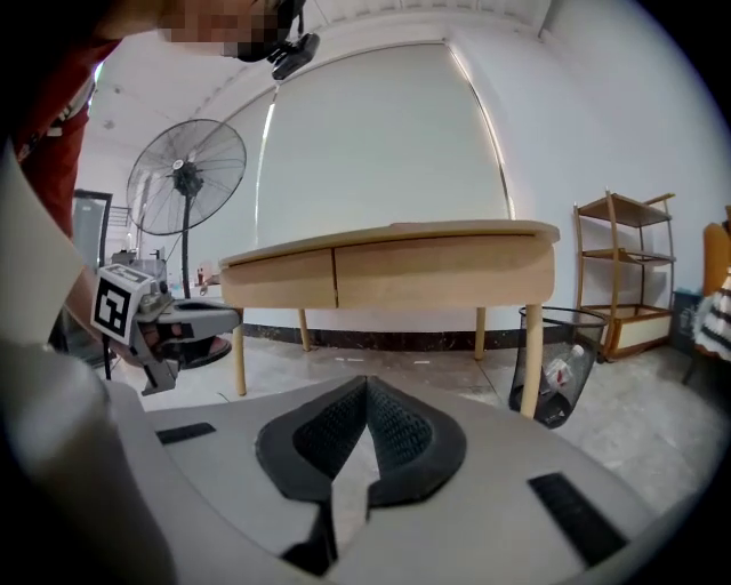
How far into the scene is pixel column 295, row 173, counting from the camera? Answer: About 106.1 cm
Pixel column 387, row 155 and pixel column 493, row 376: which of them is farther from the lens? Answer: Pixel column 387, row 155
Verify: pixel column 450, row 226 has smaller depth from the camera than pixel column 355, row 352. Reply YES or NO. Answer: YES
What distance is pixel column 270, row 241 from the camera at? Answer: About 116.1 cm
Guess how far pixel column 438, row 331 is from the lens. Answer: About 74.1 cm
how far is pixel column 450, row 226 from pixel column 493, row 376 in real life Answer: About 57.2 cm
